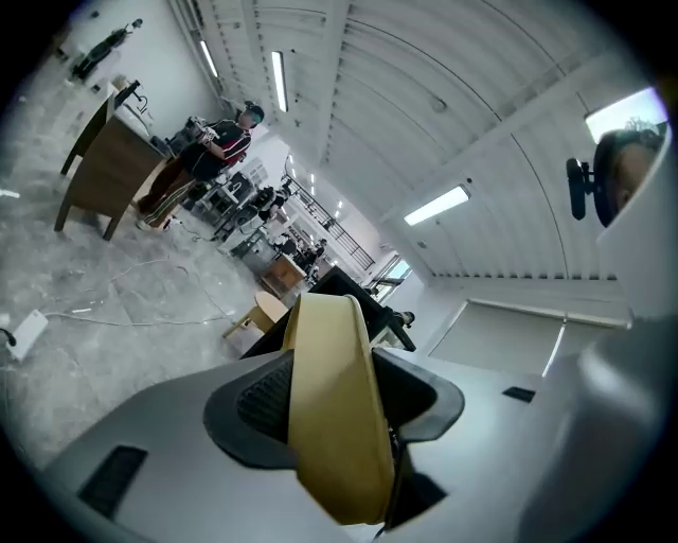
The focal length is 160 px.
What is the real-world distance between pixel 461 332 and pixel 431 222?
1866 millimetres

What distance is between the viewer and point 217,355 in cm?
91.1

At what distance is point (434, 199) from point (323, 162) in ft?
8.990

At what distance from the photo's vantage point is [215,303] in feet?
4.486

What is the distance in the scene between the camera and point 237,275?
7.716 feet

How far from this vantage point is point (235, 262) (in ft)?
8.792

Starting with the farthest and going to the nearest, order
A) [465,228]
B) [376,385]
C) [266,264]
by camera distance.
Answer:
[266,264] → [465,228] → [376,385]

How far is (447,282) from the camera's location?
2.946m

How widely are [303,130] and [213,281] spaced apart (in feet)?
10.787

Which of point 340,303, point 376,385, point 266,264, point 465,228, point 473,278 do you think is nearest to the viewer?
point 376,385

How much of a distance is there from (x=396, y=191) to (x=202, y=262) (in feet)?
10.128

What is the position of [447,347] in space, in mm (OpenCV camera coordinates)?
(1756, 1214, 2112)

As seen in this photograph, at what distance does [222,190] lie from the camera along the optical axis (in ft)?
9.203

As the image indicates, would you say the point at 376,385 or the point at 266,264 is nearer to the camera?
the point at 376,385

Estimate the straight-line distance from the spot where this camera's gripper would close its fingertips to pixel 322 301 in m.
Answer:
0.037

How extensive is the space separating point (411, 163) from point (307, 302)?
2.481m

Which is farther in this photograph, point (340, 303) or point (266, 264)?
point (266, 264)

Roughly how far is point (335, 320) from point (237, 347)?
148.8 cm

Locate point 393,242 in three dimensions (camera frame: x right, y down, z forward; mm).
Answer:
(1218, -624, 3323)

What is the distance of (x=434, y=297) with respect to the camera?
2.988 m

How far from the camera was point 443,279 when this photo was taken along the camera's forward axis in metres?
3.112

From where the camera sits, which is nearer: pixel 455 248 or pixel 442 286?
pixel 455 248

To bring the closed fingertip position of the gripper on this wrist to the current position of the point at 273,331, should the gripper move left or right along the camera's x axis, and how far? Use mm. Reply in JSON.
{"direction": "left", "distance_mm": 343}

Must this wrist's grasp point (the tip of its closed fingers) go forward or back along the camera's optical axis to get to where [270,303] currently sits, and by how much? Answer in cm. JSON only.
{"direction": "forward", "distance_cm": 123.4}

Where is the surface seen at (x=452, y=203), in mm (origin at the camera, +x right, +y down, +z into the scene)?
(1252, -738, 1437)

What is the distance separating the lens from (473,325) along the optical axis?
2.012 meters

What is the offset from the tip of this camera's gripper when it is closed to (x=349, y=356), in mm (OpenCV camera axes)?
(0, 3, -12)
